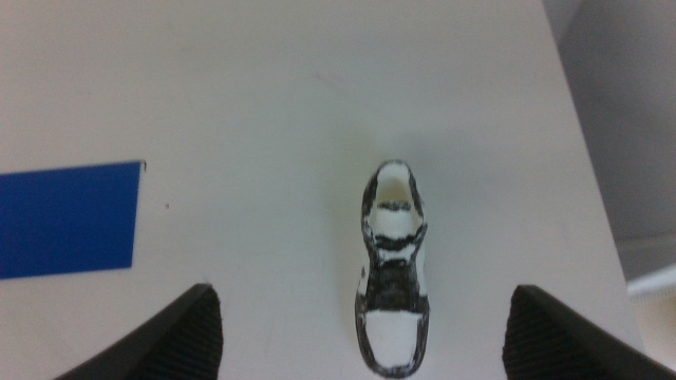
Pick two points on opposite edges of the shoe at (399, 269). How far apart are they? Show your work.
Physical span ≈ 4.1 cm
Edges: (362, 269), (423, 269)
Span in the image = 423 − 362 = 61 px
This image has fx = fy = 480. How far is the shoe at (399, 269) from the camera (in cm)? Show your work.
Depth = focal length × physical span ÷ span in the image = 480 × 4.1 ÷ 61 = 32.3 cm
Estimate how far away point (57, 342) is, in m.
0.378
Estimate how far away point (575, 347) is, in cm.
8.8
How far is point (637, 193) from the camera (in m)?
0.553
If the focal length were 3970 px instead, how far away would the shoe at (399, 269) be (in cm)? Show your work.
Depth = focal length × physical span ÷ span in the image = 3970 × 4.1 ÷ 61 = 266.8 cm
